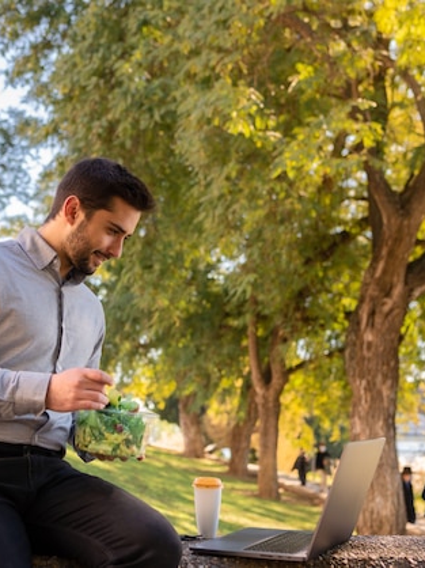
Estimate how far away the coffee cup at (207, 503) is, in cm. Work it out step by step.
Opposite edges: (207, 476), (207, 538)
Real span ≈ 25.8 cm
Apparent span = 538 - 476 = 62 px
Focal length ≈ 890 px
Distance = focal length · real span / apparent span = 890 · 25.8 / 62 = 370.4 cm
